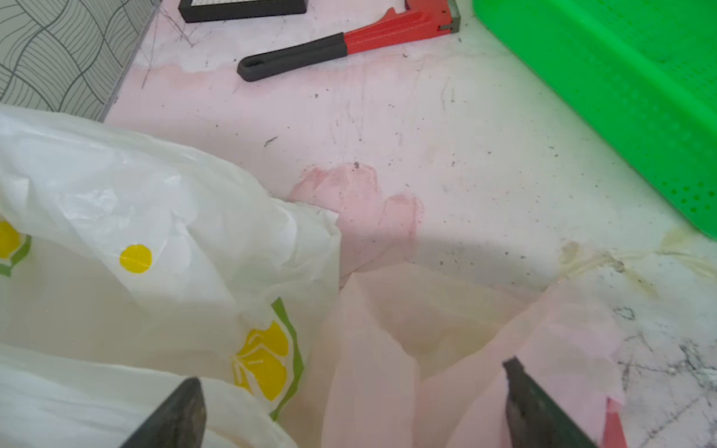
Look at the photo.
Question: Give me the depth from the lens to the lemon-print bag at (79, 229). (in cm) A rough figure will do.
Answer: Somewhere near 15 cm.

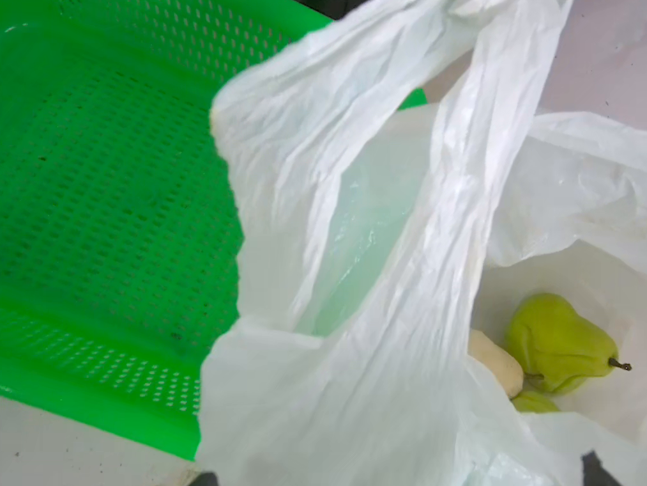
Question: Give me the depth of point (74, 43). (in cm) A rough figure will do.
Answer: Somewhere near 39 cm.

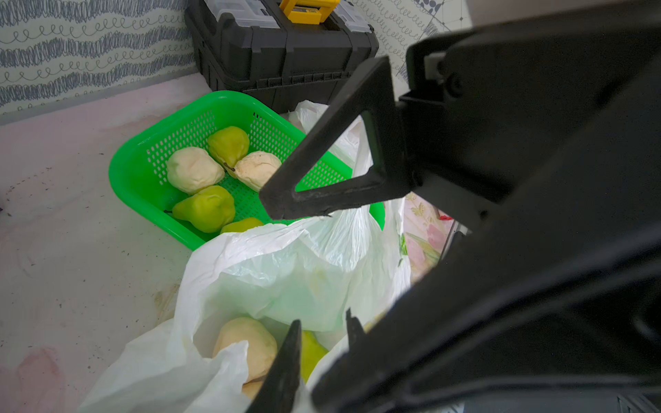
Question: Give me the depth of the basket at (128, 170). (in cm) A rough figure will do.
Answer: Somewhere near 31 cm.

